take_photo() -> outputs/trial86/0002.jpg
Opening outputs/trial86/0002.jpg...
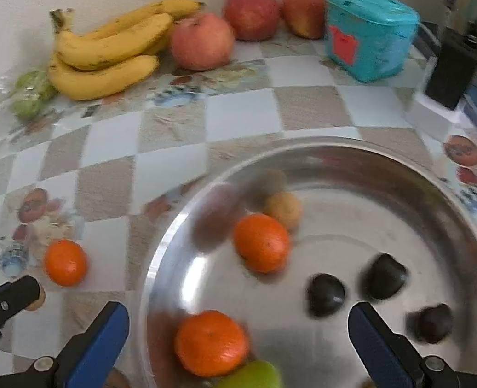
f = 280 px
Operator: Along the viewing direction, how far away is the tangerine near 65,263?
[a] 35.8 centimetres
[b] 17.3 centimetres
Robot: [b] 17.3 centimetres
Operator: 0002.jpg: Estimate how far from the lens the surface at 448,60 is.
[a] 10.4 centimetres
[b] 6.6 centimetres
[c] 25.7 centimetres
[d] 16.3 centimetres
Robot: [d] 16.3 centimetres
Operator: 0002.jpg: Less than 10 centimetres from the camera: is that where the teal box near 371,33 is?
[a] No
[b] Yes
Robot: [a] No
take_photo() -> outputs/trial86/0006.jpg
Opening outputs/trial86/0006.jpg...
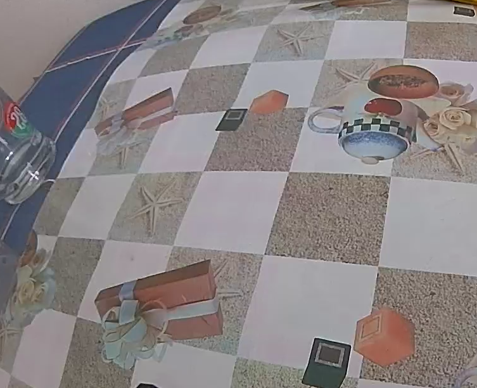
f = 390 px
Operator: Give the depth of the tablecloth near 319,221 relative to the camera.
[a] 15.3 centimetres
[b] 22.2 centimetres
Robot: [b] 22.2 centimetres
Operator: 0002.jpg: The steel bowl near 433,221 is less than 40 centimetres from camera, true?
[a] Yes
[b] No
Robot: [a] Yes
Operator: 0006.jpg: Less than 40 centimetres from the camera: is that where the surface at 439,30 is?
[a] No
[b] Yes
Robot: [b] Yes
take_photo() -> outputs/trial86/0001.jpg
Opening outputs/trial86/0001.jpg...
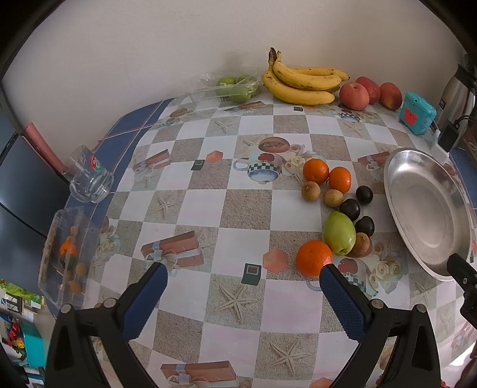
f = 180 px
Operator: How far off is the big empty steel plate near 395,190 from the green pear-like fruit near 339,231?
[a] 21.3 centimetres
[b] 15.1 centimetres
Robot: [b] 15.1 centimetres
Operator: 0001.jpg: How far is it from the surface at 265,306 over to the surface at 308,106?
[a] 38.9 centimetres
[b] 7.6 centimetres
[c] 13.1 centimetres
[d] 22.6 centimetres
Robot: [a] 38.9 centimetres
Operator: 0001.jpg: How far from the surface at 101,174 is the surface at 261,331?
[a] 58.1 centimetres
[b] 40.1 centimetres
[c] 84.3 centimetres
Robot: [b] 40.1 centimetres
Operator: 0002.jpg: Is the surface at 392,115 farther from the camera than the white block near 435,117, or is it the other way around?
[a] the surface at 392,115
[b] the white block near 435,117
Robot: [a] the surface at 392,115
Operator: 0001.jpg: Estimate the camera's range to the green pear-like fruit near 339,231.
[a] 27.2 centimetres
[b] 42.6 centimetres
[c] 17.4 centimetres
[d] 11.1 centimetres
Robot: [c] 17.4 centimetres
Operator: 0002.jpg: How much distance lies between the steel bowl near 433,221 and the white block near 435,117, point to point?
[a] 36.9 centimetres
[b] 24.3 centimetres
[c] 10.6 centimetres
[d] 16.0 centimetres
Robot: [c] 10.6 centimetres
